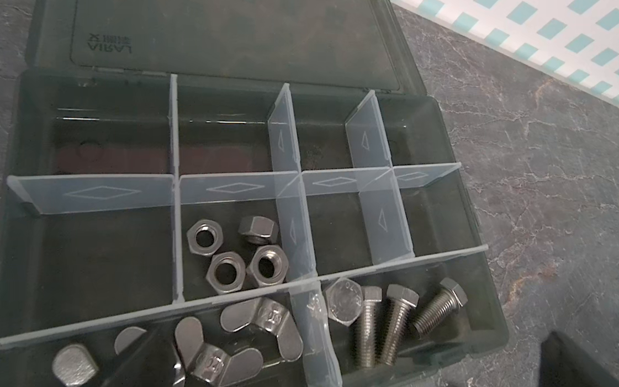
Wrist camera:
> whats closer to the camera the surface at [365, 287] or the surface at [465, 69]
surface at [365, 287]
> Give the 3D distance separating the organizer box near [89, 260] and the surface at [365, 287]. I need it in mm. Digits only.
173
> 300 millimetres — is the organizer box near [89, 260] closer than that to the camera? Write 1 for yes and 0 for no.
1
> How much distance separates the camera from the surface at [105, 124]? I need it in mm. Digits only.
264
> Tell me if the surface at [576, 377] is farther away than the surface at [19, 110]. Write 1 for yes and 0 for no.
0
> Find the distance between the surface at [476, 70] and the camera. I need it in mm. Digits only.
437
